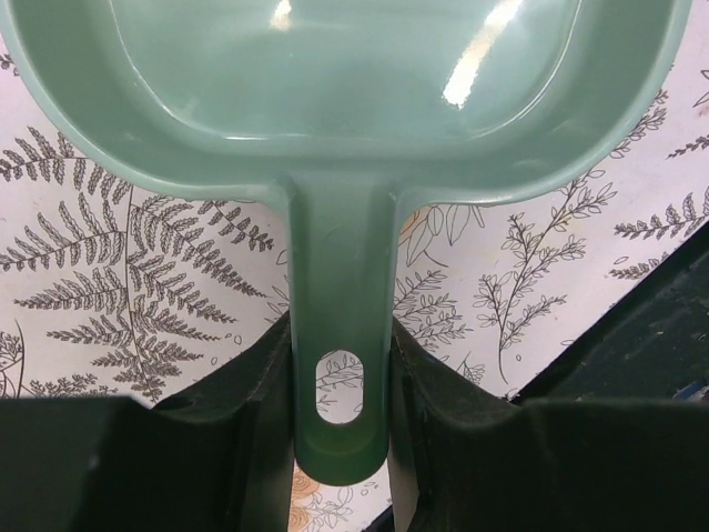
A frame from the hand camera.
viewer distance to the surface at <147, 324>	17 cm
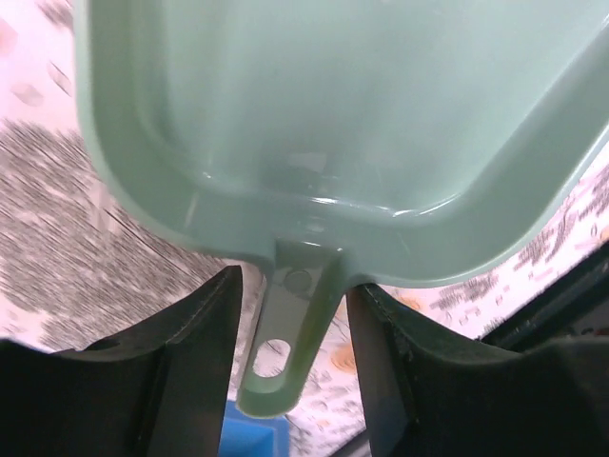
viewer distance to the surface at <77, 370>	4 cm
